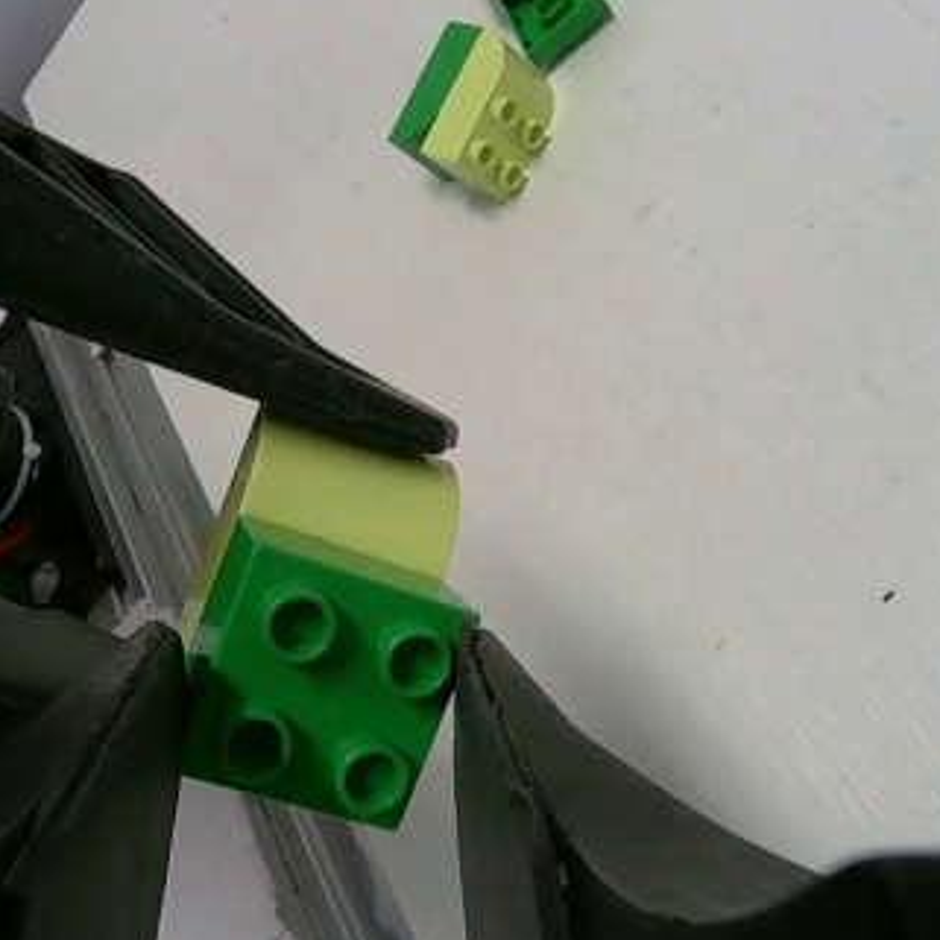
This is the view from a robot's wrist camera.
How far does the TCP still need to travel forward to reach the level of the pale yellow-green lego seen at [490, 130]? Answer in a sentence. The pale yellow-green lego seen at [490, 130] is 27.2cm ahead.
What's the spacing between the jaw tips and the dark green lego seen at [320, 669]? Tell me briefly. 0.5cm away.
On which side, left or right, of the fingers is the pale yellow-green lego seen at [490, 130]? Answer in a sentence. I'm going with right.
